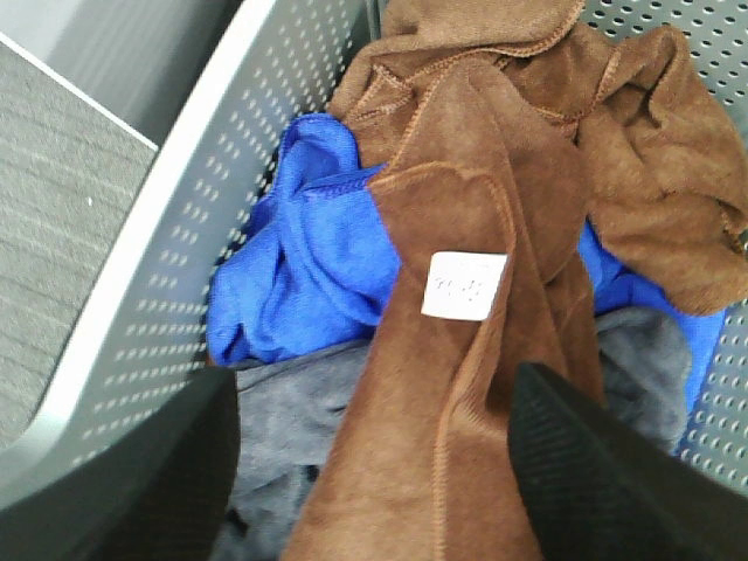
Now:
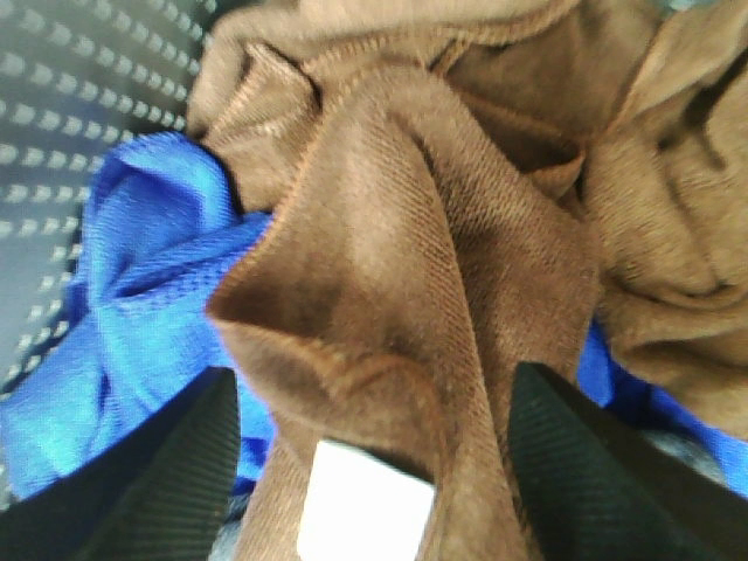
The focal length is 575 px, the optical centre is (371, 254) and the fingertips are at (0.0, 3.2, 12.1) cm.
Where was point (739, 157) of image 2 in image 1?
[667, 118]
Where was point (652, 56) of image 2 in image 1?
[611, 60]
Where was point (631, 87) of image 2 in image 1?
[602, 81]
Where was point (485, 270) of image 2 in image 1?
[524, 180]
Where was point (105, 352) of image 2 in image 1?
[289, 234]
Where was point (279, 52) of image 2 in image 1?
[391, 71]
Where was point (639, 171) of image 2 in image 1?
[611, 129]
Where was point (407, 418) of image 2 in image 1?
[490, 220]
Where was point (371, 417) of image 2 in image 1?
[468, 223]
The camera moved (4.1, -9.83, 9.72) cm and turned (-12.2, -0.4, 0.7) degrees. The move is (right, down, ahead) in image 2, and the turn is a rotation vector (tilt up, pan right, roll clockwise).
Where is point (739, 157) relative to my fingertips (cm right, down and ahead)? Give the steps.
Same point in image 1: (667, 118)
Lens distortion: small
With the camera's turn undone = (667, 118) rotated by (12.2, 0.4, -0.7) degrees = (693, -25)
Parallax in y = -25 - 157 = -182 px
Pixels from centre = -25 - 254 = -279 px
Depth = (focal length * move down - pixels from centre * move ahead) / parallax = (575 * (-9.83) - (-279) * 9.72) / (-182) = (-5652.25 - (-2711.88)) / (-182) = -2940.37 / (-182) = 16.2 cm
Right of the camera ~ 10.2 cm
Down from the camera ~ -2.7 cm
Offset = (right, down, depth) - fingertips = (10.2, -2.7, 16.2) - (0.0, 3.2, 12.1) = (10.2, -5.9, 4.1) cm
Between the fingers? no
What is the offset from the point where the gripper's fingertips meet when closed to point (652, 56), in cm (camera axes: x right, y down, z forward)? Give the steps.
Same point in image 1: (611, 60)
Lens distortion: small
With the camera's turn undone = (611, 60) rotated by (12.2, 0.4, -0.7) degrees = (638, -94)
Parallax in y = -94 - 56 = -150 px
Pixels from centre = -94 - 254 = -348 px
Depth = (focal length * move down - pixels from centre * move ahead) / parallax = (575 * (-9.83) - (-348) * 9.72) / (-150) = (-5652.25 - (-3382.56)) / (-150) = -2269.69 / (-150) = 15.1 cm
Right of the camera = (x - centre x) * depth / focal length = (652 - 371) * 15.1 / 575 = 7.4 cm
Down from the camera = (y - centre y) * depth / focal length = (56 - 254) * 15.1 / 575 = -5.2 cm
Offset = (right, down, depth) - fingertips = (7.4, -5.2, 15.1) - (0.0, 3.2, 12.1) = (7.4, -8.4, 3.0) cm
Between the fingers? no
